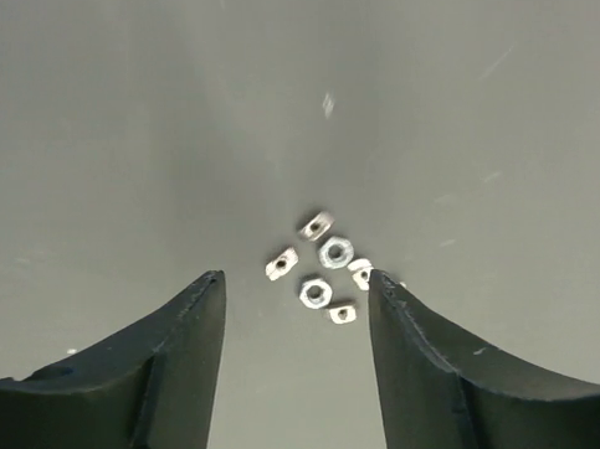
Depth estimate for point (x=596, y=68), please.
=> approx. 7.9 inches
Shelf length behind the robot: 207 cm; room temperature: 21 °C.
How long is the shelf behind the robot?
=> The shelf behind the robot is 207 cm long.
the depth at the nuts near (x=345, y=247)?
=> approx. 8.2 inches
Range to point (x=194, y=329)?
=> approx. 4.1 inches
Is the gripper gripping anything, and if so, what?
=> No, it isn't gripping anything.
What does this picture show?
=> A dark two-fingered gripper is above a plain grey surface with a small group of metal nuts scattered on it.
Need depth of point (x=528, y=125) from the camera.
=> approx. 8.1 inches
